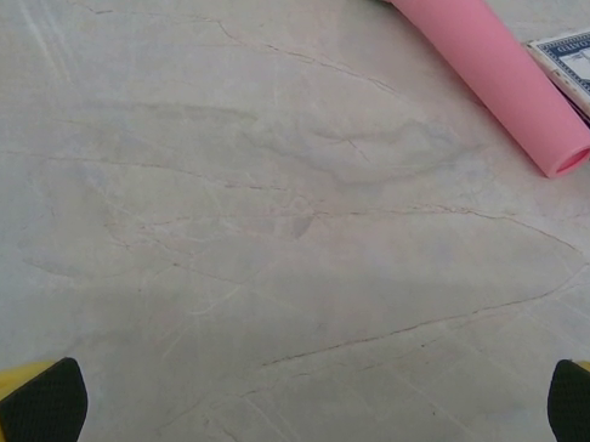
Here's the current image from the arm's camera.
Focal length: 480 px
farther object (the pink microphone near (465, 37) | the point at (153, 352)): pink microphone near (465, 37)
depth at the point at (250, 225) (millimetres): 177
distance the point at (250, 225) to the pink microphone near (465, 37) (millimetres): 124
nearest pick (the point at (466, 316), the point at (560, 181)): point at (466, 316)
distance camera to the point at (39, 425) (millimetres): 82
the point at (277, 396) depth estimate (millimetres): 142
